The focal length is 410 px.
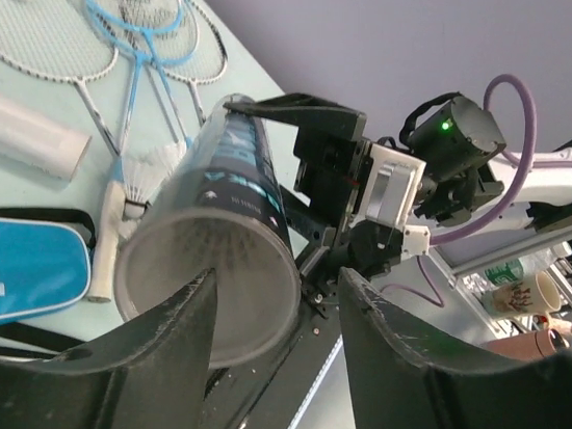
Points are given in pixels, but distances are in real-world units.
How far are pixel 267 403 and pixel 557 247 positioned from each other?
668mm

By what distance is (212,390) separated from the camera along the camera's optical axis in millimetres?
513

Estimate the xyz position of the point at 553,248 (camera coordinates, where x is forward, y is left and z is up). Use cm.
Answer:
(82.6, -54.6, -7.0)

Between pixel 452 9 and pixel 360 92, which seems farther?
pixel 360 92

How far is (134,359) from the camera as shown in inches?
2.61

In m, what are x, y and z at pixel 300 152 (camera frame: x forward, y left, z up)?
(0.392, -0.013, 0.060)

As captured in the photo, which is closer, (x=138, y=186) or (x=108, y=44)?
(x=138, y=186)

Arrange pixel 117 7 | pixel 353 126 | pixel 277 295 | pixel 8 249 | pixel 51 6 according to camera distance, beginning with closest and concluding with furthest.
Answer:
pixel 277 295 → pixel 353 126 → pixel 8 249 → pixel 51 6 → pixel 117 7

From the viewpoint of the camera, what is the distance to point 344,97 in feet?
2.92

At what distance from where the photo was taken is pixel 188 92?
2.351 feet

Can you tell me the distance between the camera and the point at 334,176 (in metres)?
0.35

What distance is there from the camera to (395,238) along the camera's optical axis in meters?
0.30

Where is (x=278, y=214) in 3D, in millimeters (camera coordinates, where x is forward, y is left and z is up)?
(164, 3, 0)

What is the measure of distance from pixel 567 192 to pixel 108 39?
703mm

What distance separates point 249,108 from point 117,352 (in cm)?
29.4

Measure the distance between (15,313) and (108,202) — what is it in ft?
0.56

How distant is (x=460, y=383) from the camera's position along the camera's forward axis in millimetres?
47

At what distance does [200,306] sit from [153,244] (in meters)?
0.05

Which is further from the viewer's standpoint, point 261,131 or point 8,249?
point 8,249

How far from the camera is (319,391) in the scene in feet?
1.99

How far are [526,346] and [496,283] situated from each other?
0.15 meters

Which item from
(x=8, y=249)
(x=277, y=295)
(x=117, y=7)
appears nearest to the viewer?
(x=277, y=295)

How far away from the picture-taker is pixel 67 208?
50.9 centimetres
